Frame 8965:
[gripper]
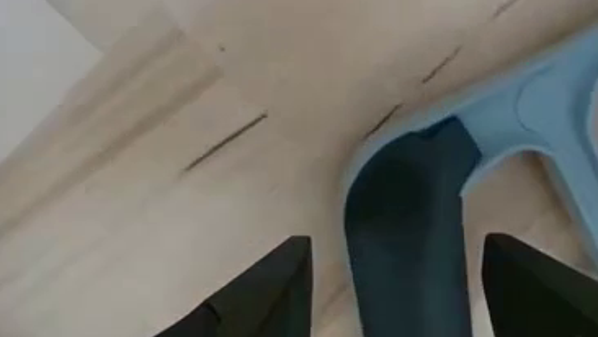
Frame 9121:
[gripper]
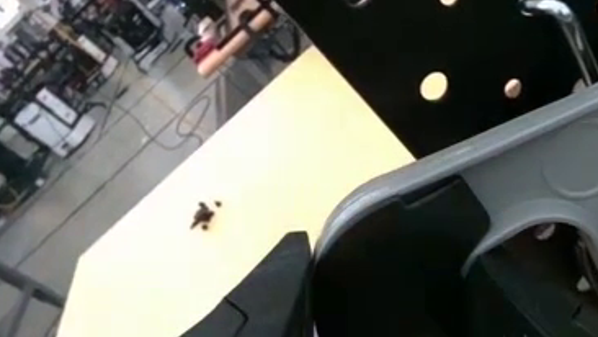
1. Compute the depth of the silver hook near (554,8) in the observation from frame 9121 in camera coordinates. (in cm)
9.6
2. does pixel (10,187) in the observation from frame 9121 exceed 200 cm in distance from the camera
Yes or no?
Yes.
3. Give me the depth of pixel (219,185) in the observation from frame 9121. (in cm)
121.6
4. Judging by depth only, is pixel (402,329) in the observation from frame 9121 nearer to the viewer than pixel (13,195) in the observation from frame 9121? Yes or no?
Yes.
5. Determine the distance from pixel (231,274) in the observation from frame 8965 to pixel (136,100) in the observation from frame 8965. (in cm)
4.8
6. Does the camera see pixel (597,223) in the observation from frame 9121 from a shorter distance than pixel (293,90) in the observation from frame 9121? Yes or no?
Yes.
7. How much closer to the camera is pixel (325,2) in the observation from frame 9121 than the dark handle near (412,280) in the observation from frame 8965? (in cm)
2.6
